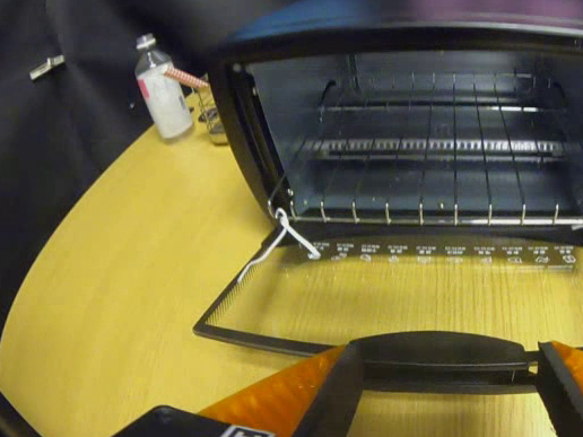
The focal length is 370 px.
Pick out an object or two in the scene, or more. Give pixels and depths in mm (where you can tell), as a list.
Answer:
- wire rack [435,171]
- dark handle [441,355]
- small clear bottle [162,92]
- wooden table [141,267]: 384 mm
- toaster oven [458,120]

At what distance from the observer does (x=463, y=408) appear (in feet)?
0.59

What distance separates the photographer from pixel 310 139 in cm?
33.1

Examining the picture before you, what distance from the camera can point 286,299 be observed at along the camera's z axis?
28.9cm

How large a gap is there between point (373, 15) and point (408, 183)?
180mm

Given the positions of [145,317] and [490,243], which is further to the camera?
[145,317]

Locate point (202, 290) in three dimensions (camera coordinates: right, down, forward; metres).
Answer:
(-0.085, 0.072, 0.326)

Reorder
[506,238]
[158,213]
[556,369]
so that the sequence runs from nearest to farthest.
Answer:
1. [556,369]
2. [506,238]
3. [158,213]

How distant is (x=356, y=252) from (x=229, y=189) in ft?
0.63

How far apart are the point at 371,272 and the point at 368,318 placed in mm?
46

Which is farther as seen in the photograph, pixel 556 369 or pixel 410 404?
pixel 410 404

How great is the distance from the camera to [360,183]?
0.33m

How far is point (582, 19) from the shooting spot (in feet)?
0.44

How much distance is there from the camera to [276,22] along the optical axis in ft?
0.70

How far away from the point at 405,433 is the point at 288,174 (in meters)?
0.23

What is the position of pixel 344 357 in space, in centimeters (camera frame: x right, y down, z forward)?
(1.6, 6.2, 13.5)

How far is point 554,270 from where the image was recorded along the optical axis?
0.22 metres

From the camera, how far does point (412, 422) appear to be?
0.19 m
